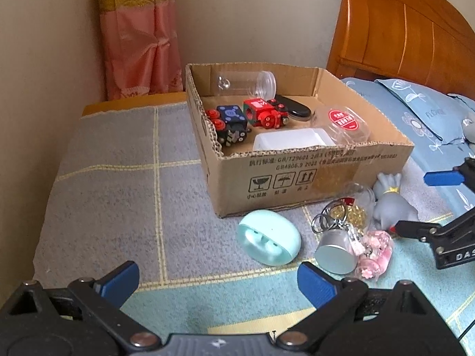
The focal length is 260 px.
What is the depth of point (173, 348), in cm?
5.5
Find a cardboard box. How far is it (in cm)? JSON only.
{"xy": [307, 176], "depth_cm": 23.3}
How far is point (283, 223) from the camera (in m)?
0.228
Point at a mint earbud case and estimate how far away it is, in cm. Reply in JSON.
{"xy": [268, 242], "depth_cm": 21.6}
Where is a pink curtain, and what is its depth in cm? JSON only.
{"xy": [139, 35], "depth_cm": 58.7}
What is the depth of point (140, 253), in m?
0.222
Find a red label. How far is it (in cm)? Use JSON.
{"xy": [342, 122], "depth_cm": 28.9}
